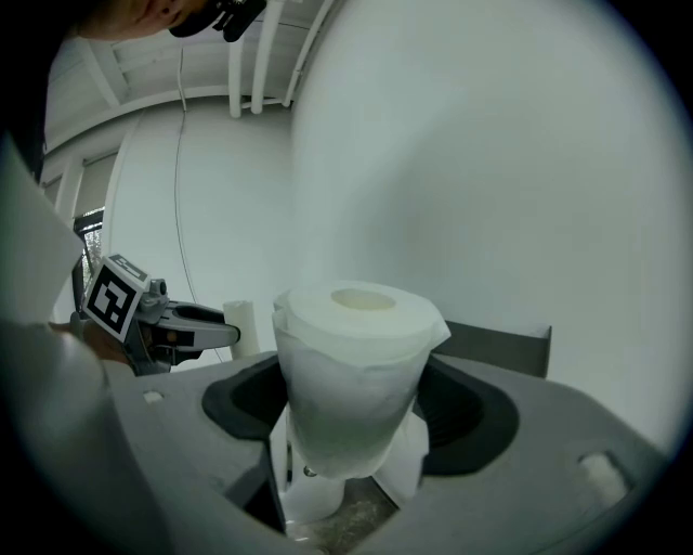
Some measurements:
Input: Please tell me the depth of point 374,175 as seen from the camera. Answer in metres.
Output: approximately 0.307 metres
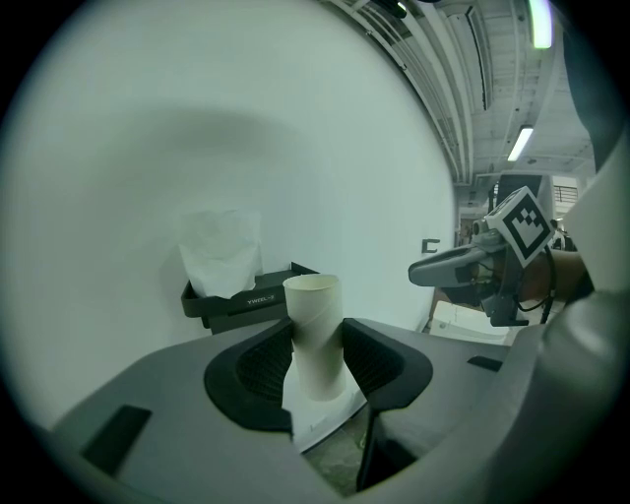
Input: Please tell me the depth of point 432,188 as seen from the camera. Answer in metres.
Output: approximately 1.084 metres
